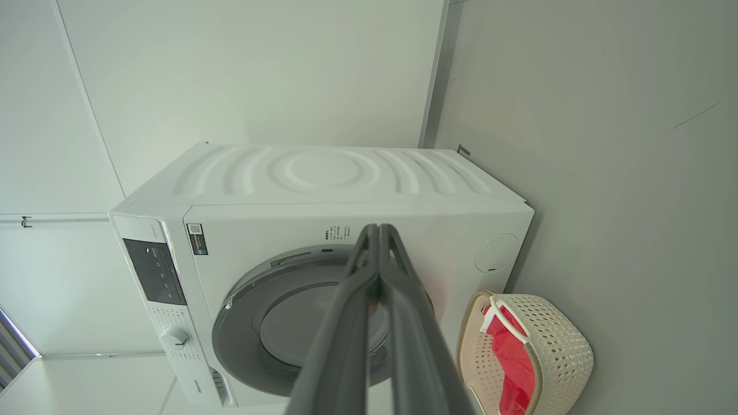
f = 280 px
Which is at less depth: the spot at (280,202) or the spot at (150,351)? Tell me briefly.
Answer: Looks like the spot at (280,202).
Please report the distance between the lens and the spot at (676,91). Tell me briefly.
Answer: 35.8 centimeters or so.
Give me the range from the camera to the spot at (299,96). Tell me briefly.
Answer: I'd estimate 91.5 centimeters.
Camera-to-spot at (481,211) range? Tell me briefly.
Answer: It's 54.5 centimeters away.
does the spot at (62,89) sit further than 34 centimeters away from the lens
Answer: Yes
So how far is the spot at (150,351) from the spot at (280,202)? Tell me briefly.
Answer: Approximately 140.6 centimeters.
